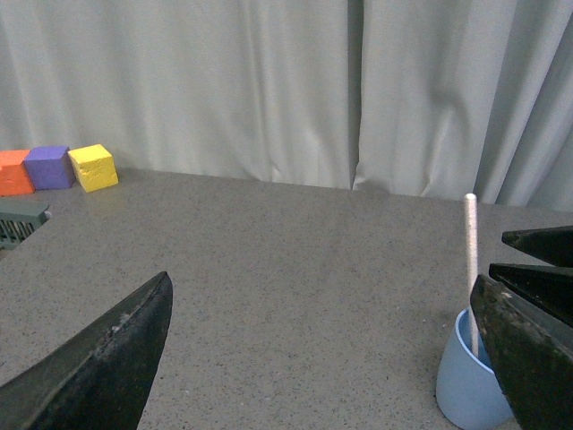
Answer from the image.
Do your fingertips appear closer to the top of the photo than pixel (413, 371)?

yes

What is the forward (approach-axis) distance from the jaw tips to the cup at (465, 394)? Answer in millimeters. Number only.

106

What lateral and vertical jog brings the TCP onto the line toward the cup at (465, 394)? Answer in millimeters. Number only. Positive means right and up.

141, -210

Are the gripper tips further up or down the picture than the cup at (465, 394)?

up

